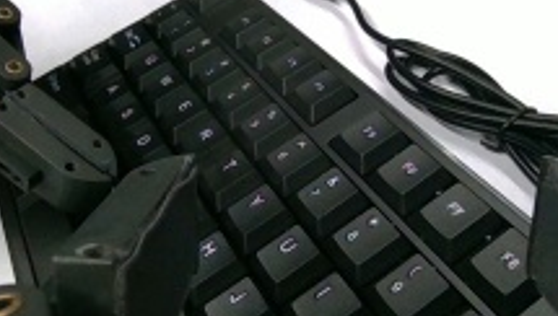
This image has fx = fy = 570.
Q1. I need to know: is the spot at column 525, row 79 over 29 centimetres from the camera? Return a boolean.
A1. False

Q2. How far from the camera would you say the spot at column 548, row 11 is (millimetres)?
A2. 214 millimetres.

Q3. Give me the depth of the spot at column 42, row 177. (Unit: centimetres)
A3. 17.6 centimetres.

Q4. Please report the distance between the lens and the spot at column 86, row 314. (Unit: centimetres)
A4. 6.5 centimetres.

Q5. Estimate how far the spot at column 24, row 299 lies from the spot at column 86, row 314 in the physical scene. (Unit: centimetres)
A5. 0.7 centimetres.

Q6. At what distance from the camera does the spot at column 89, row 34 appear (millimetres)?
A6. 294 millimetres.

